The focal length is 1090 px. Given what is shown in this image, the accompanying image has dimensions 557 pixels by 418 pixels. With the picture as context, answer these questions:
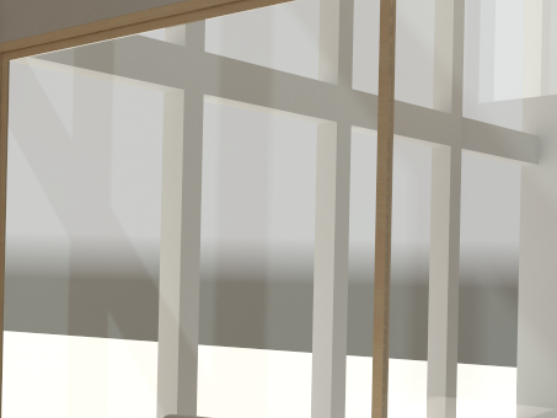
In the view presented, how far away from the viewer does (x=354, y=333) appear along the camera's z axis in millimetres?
4562

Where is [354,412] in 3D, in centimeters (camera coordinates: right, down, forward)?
(32, 85, 453)

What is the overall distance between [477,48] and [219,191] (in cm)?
141

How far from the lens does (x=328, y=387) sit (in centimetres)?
462

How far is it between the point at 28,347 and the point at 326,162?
219 centimetres

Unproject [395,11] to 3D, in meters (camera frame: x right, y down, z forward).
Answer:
(0.47, -0.79, 4.53)

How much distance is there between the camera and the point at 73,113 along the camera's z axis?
5.79 meters

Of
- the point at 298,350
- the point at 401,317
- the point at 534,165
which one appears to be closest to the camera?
the point at 534,165

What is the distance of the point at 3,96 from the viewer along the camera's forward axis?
243 inches

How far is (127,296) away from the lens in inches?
214

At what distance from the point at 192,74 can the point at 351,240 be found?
1.24m

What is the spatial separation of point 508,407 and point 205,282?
162cm

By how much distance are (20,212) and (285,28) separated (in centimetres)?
201

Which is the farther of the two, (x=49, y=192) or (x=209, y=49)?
(x=49, y=192)

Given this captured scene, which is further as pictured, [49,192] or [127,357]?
[49,192]

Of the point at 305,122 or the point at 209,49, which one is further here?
the point at 209,49

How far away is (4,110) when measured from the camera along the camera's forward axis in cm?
617

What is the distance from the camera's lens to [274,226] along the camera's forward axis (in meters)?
4.87

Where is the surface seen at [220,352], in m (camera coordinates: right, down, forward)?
(-0.27, 0.66, 5.02)

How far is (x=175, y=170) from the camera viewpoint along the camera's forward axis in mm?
5282

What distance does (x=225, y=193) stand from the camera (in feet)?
16.6

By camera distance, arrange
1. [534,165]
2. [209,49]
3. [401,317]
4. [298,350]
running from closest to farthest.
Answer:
[534,165], [401,317], [298,350], [209,49]

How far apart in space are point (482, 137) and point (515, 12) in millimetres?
467
